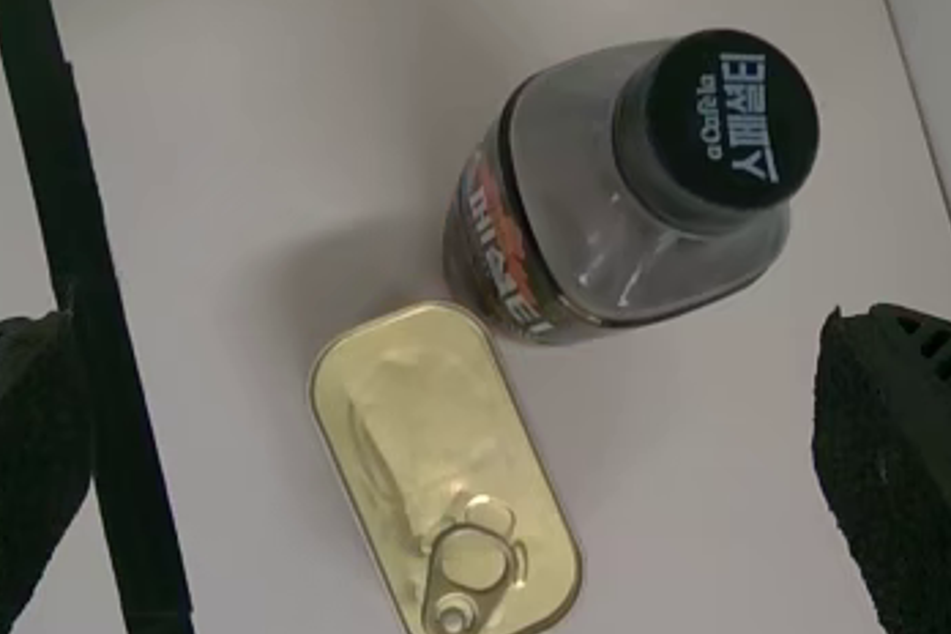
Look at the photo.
The real-world width of the black cap near (725, 110) is close to 4 centimetres.
Between the bottle near (621, 198) and the gold-lidded tin near (438, 465), the object deeper in the scene is the gold-lidded tin.
distance from the black cap near (725, 110) to the gold-lidded tin near (438, 465) is roughly 14 centimetres
